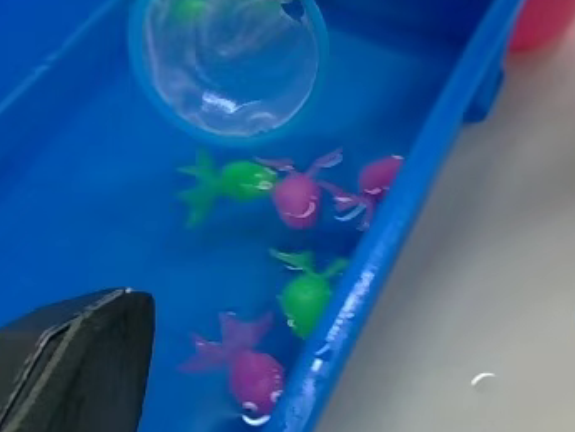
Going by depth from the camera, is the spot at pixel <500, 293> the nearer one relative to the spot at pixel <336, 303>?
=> no
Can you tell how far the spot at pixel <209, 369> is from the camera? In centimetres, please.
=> 20.8 cm
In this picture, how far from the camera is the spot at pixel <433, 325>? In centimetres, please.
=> 22.2 cm
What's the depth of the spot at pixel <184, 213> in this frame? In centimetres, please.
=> 24.7 cm
